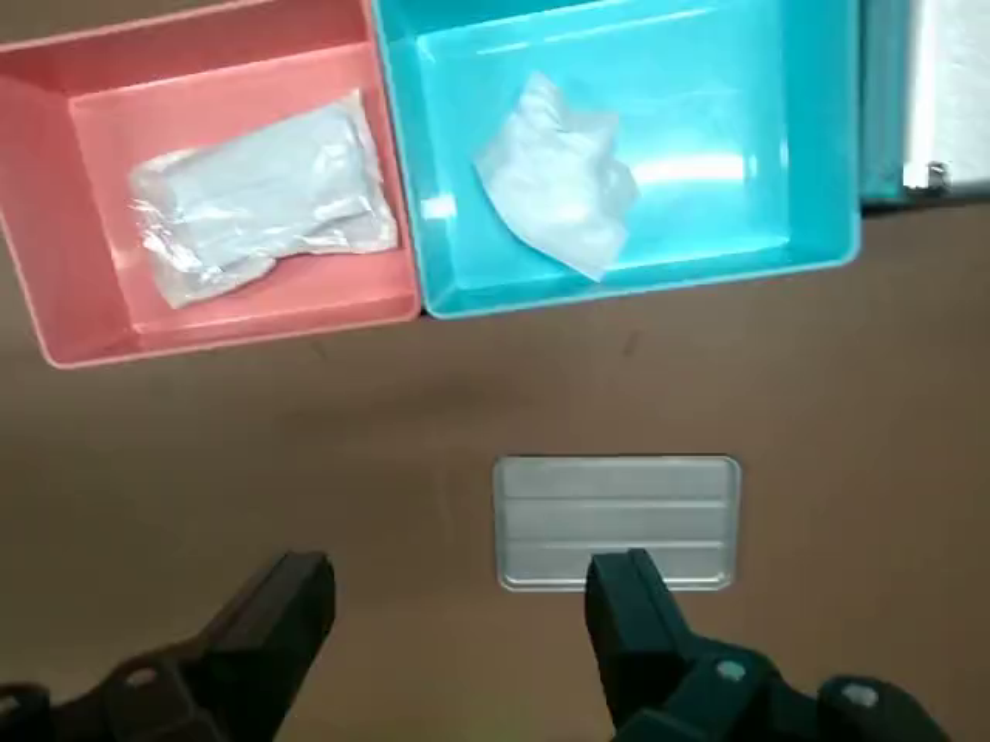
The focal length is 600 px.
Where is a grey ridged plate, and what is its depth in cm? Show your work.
Position in the image: (616, 520)
Opposite edges: (494, 524), (738, 524)
Span in the image = 738 - 494 = 244 px
Actual span ≈ 24.1 cm
Distance = focal length × actual span / span in the image = 600 × 24.1 / 244 = 59.3 cm
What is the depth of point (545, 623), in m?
0.628
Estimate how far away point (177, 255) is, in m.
0.541
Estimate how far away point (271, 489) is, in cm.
61.0
